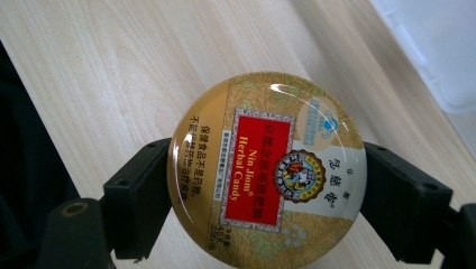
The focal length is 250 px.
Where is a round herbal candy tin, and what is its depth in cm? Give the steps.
Position in the image: (266, 168)
Opposite edges: (167, 170), (365, 170)
Size in the image = 365 - 167 = 198 px
Actual size ≈ 5.9 cm
Depth = focal length · actual size / size in the image = 250 · 5.9 / 198 = 7.4 cm
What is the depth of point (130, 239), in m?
0.064
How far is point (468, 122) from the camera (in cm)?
15.2
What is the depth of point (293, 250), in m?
0.072
